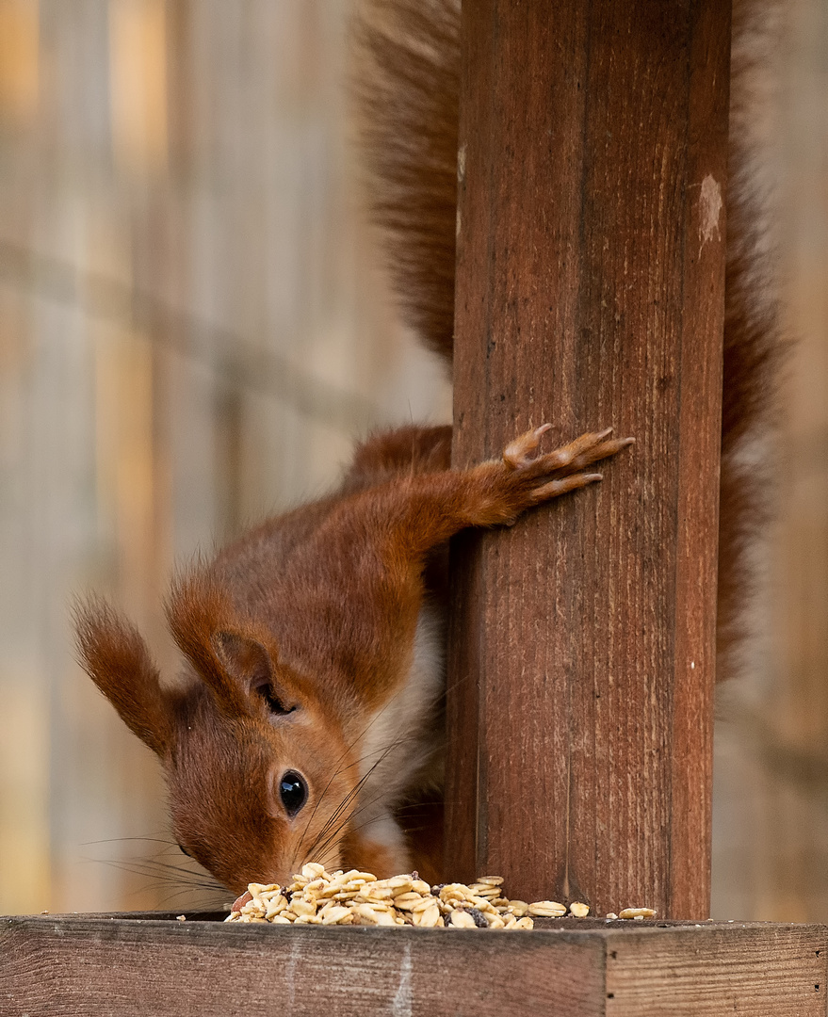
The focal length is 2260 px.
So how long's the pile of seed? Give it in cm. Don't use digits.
Ten centimetres

